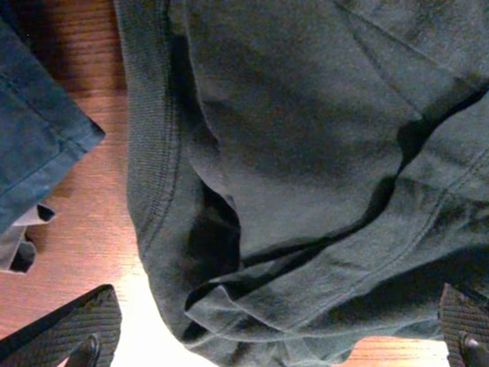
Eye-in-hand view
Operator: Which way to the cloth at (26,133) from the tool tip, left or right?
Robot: left
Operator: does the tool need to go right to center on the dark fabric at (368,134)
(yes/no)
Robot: yes
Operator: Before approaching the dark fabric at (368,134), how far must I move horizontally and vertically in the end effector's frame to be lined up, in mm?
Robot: right by 34 millimeters; up by 33 millimeters
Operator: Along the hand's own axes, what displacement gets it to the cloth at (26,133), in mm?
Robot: left by 98 millimeters; up by 34 millimeters; forward by 51 millimeters
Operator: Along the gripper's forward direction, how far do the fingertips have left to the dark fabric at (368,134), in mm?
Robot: 54 millimeters
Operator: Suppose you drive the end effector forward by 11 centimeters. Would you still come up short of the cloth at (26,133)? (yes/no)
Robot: no
